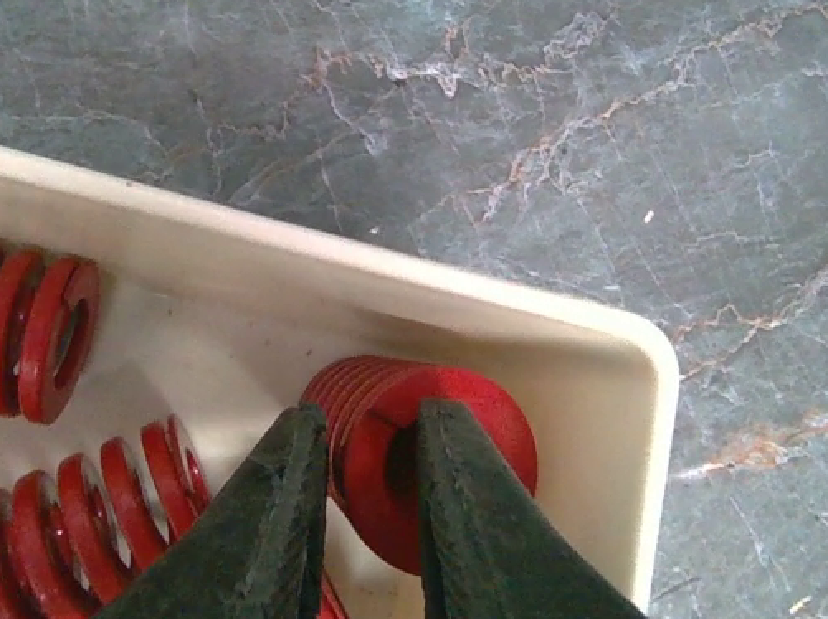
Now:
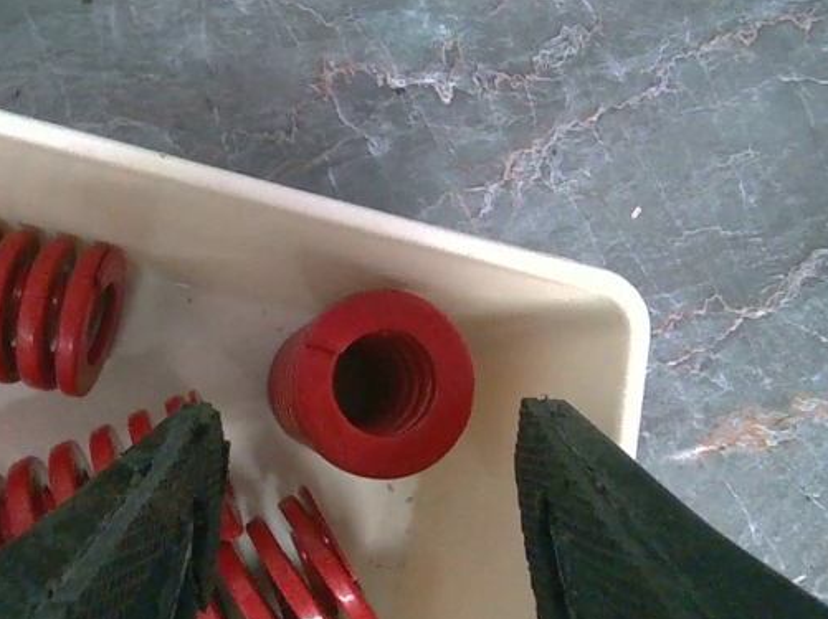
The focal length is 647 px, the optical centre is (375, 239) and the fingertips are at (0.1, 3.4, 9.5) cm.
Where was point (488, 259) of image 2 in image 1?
[502, 302]
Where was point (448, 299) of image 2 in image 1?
[458, 328]
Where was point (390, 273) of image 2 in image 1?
[395, 305]
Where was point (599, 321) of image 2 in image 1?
[626, 362]
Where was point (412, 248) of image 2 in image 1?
[418, 288]
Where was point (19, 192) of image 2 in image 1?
out of view
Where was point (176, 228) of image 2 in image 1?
[153, 247]
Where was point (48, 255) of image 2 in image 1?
[10, 271]
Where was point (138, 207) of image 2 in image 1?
[109, 229]
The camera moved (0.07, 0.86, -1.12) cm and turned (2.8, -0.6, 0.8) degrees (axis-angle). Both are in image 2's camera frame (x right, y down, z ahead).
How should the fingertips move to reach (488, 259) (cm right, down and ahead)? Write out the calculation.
Same point in image 1: (502, 302)
Lens distortion: small
Corrected for the turn = (502, 302) rotated by (-2.8, 0.6, -0.8) degrees = (511, 332)
Shift in y = 332 − 259 = 73 px
Pixels from centre = 332 − 239 = 93 px
Depth = (focal length × move down − pixels from centre × move ahead) ÷ shift = (647 × 0.86 − 93 × (-1.12)) ÷ 73 = (556.42 − (-104.16)) ÷ 73 = 660.58 ÷ 73 = 9.0 cm
Right of the camera = (x − centre x) × depth ÷ focal length = (488 − 375) × 9.0 ÷ 647 = 1.6 cm
Down from the camera = (y − centre y) × depth ÷ focal length = (259 − 239) × 9.0 ÷ 647 = 0.3 cm
Offset = (right, down, depth) − fingertips = (1.6, 0.3, 9.0) − (0.1, 3.4, 9.5) = (1.5, -3.1, -0.5) cm
Between the fingers? no
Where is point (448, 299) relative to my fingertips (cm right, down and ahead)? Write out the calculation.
Same point in image 1: (458, 328)
Lens distortion: small
Corrected for the turn = (458, 328) rotated by (-2.8, 0.6, -0.8) degrees = (467, 359)
Shift in y = 359 − 299 = 60 px
Pixels from centre = 359 − 239 = 120 px
Depth = (focal length × move down − pixels from centre × move ahead) ÷ shift = (647 × 0.86 − 120 × (-1.12)) ÷ 60 = (556.42 − (-134.4)) ÷ 60 = 690.82 ÷ 60 = 11.5 cm
Right of the camera = (x − centre x) × depth ÷ focal length = (448 − 375) × 11.5 ÷ 647 = 1.3 cm
Down from the camera = (y − centre y) × depth ÷ focal length = (299 − 239) × 11.5 ÷ 647 = 1.1 cm
Offset = (right, down, depth) − fingertips = (1.3, 1.1, 11.5) − (0.1, 3.4, 9.5) = (1.2, -2.3, 2.0) cm
Between the fingers? no
